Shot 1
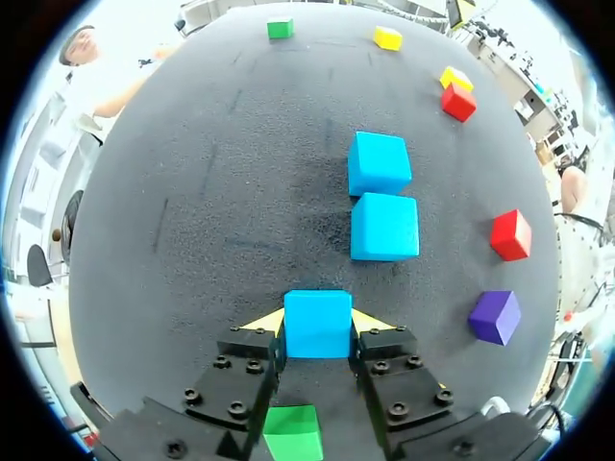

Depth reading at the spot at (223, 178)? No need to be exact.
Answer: 13 cm
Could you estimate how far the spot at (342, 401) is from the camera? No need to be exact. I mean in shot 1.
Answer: 10 cm
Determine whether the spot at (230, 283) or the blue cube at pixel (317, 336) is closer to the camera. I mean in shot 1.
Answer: The blue cube at pixel (317, 336)
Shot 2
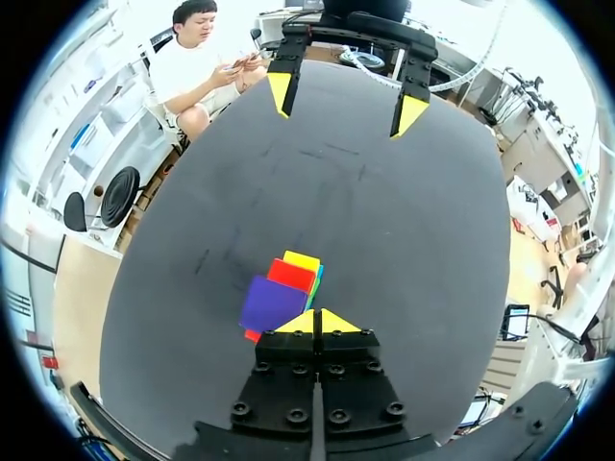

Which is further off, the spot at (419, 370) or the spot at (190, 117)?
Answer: The spot at (190, 117)
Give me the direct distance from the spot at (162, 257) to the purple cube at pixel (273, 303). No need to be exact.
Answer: 25 cm
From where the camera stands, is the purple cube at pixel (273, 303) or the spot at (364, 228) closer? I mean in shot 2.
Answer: The purple cube at pixel (273, 303)
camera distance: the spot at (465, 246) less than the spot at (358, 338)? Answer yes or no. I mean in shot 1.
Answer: No
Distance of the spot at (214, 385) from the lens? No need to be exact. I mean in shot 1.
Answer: 5 cm
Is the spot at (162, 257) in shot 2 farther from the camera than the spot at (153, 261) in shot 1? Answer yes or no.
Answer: Yes
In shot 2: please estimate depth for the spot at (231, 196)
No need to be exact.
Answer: 29 cm
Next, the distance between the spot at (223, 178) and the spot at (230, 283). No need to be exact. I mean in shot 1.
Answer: 7 cm
